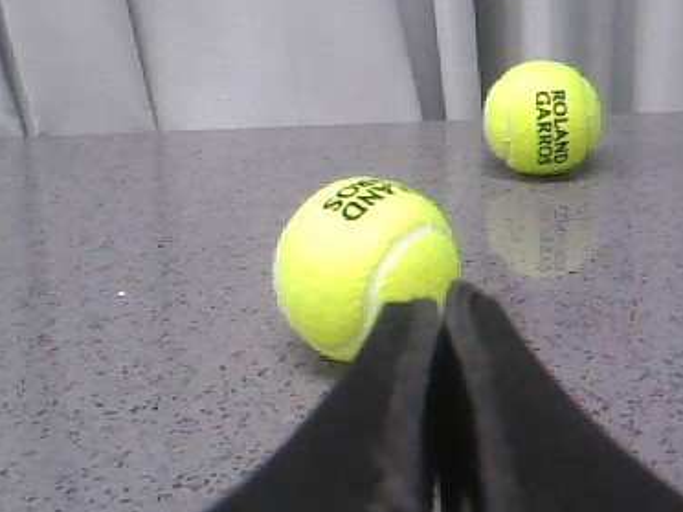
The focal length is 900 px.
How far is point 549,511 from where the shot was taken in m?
0.07

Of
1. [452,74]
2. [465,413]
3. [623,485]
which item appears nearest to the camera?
[623,485]

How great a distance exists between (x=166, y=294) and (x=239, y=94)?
0.28 meters

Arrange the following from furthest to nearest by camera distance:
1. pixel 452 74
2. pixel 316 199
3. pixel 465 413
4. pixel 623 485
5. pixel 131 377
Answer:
pixel 452 74 → pixel 131 377 → pixel 316 199 → pixel 465 413 → pixel 623 485

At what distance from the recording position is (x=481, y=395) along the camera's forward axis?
92 millimetres

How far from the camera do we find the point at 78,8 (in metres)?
0.65

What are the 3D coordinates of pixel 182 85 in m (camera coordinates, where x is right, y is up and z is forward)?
(-0.118, 0.127, 0.676)

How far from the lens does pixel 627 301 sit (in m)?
0.37

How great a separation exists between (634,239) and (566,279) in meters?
0.06

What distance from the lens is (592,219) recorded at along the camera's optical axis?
0.46m

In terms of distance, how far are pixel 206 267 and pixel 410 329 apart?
1.133 feet

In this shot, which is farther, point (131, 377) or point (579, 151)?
point (579, 151)

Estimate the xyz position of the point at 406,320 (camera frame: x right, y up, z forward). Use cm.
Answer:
(0.8, -0.8, 11.3)

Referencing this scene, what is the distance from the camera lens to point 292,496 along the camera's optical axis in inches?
2.92

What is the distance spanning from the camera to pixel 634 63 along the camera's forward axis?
0.64 meters

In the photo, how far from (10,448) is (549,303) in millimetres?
206

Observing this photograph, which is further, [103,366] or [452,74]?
[452,74]

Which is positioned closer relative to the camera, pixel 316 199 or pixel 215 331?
pixel 316 199

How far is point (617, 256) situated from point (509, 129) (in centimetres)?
11.7

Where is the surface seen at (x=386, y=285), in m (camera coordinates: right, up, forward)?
(0.015, -0.010, 0.309)

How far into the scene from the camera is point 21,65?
668 mm

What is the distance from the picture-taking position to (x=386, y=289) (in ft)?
1.01

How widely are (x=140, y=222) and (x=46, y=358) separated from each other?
0.491 ft
